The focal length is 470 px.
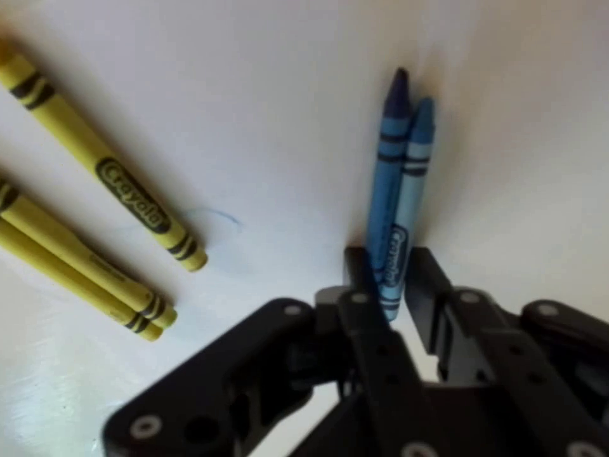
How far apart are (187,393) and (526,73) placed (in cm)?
12.5

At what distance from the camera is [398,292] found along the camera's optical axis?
169 millimetres

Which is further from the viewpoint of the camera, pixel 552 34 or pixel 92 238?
pixel 92 238

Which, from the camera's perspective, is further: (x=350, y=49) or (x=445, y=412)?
(x=350, y=49)

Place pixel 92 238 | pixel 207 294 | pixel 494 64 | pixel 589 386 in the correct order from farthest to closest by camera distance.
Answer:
pixel 207 294 → pixel 92 238 → pixel 494 64 → pixel 589 386

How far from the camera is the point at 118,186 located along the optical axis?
0.432 feet

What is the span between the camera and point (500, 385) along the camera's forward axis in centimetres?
8.9

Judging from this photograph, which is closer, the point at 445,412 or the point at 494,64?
the point at 445,412

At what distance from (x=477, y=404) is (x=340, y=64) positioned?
9.0cm

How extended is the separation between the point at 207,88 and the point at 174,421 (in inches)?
3.35

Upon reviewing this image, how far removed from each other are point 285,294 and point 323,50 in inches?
3.60

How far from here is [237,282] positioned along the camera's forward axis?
171 millimetres

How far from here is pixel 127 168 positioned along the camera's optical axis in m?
0.14

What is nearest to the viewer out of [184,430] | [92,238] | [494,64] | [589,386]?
[184,430]

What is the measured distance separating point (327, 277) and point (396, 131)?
0.06m

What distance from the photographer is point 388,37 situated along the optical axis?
0.12m

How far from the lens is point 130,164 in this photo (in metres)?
0.14

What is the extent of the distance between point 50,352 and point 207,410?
0.418ft

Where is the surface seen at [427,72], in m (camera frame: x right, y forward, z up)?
(0.035, 0.132, 0.044)

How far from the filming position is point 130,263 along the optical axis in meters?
0.16

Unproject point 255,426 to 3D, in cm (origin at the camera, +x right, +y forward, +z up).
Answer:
(-1.1, 10.7, -4.5)

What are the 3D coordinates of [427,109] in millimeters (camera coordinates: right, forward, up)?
(35, 133, 34)

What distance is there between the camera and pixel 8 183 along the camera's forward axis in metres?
0.14
